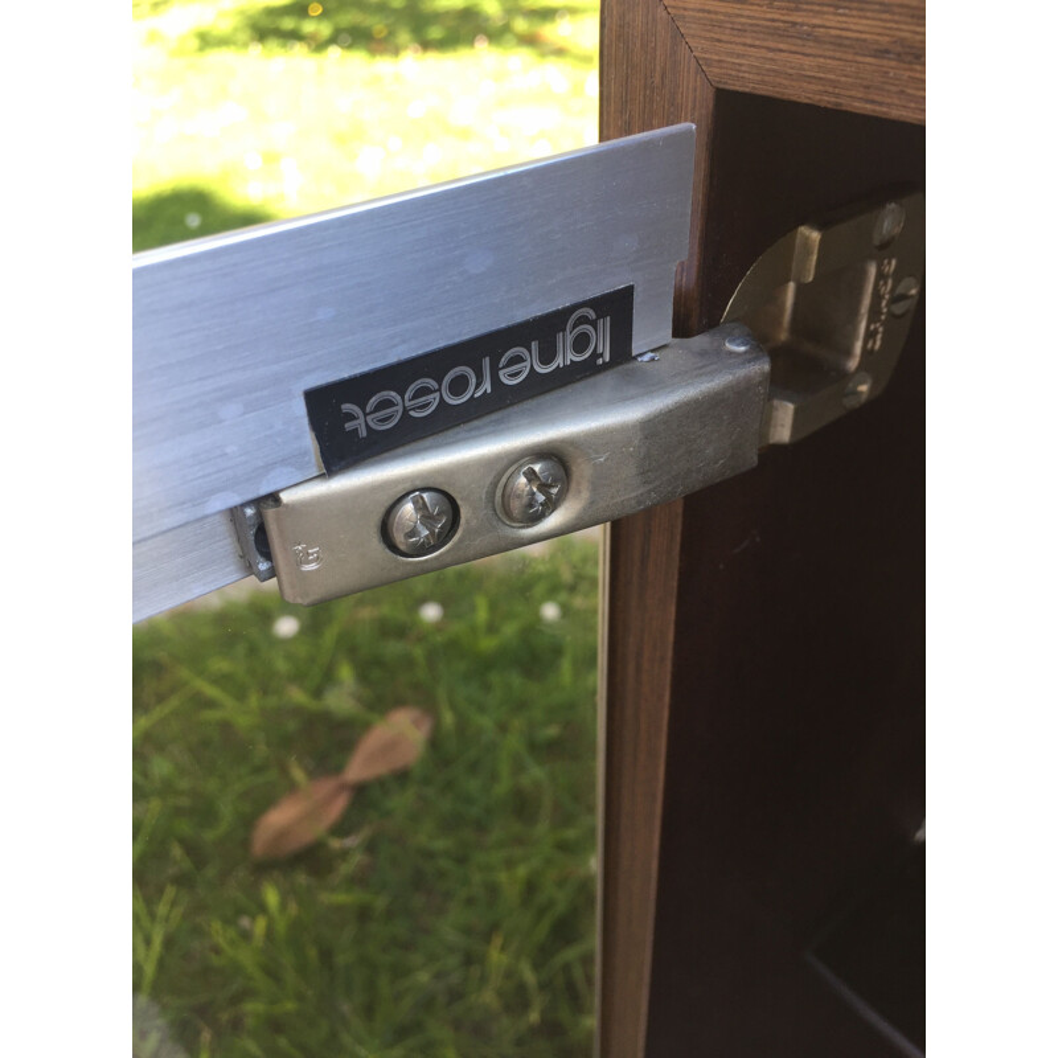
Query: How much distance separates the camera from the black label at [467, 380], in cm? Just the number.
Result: 21.7
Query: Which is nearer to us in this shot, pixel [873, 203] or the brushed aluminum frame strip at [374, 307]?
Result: brushed aluminum frame strip at [374, 307]
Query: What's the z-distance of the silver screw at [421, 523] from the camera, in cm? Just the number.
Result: 22.0
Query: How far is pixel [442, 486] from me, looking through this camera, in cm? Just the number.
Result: 21.9
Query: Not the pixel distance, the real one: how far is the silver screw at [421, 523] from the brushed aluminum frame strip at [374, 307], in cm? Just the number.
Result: 3.0
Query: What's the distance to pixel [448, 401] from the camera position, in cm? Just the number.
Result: 21.7
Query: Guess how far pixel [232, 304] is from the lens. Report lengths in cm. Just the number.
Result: 19.5
